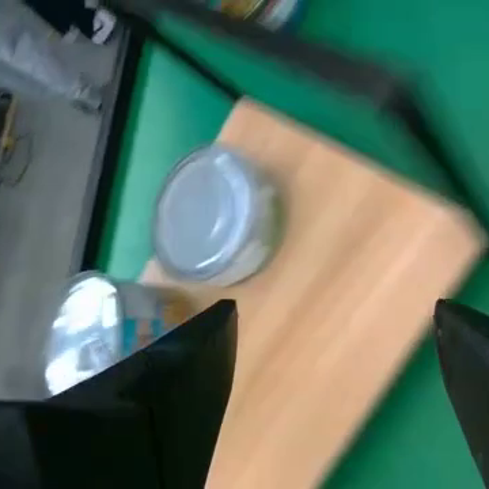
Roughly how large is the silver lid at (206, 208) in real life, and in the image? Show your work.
Actual size ≈ 8.3 cm
Edges: (194, 280), (217, 145)
Size in pixels = √((217 − 194)² + (280 − 145)²) = 137 px
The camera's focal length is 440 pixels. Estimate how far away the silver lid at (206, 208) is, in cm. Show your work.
Distance from the camera = focal length × actual size / size in pixels = 440 × 8.3 / 137 = 26.7 cm
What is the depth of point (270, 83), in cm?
35.8
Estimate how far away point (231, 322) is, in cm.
10.1
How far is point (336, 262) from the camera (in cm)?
24.5
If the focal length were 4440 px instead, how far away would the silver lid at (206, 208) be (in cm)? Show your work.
Distance from the camera = focal length × actual size / size in pixels = 4440 × 8.3 / 137 = 269.0 cm
